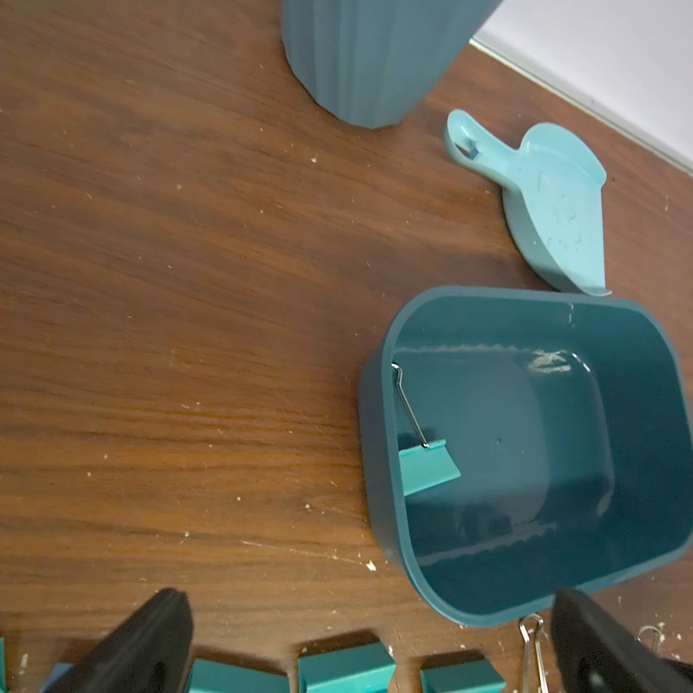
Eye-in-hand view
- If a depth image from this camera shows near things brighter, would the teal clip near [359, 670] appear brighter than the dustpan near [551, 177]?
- yes
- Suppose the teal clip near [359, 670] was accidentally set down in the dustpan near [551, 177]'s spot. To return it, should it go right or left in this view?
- left
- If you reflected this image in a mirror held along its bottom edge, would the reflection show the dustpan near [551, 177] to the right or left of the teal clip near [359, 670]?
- right
